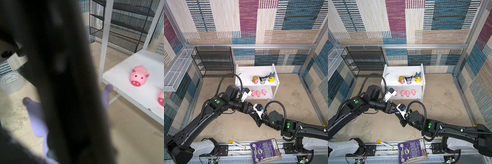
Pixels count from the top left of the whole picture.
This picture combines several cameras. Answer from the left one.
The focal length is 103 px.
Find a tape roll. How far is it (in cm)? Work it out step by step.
Location: (11, 82)
Opposite edges: (4, 74), (19, 90)
Span in the image = √((19 - 4)² + (90 - 74)²) = 22 px
True span ≈ 10.4 cm
Depth = focal length · true span / span in the image = 103 · 10.4 / 22 = 48.7 cm
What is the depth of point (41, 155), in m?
0.286
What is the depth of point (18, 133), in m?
0.333
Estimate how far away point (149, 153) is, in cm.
27.2
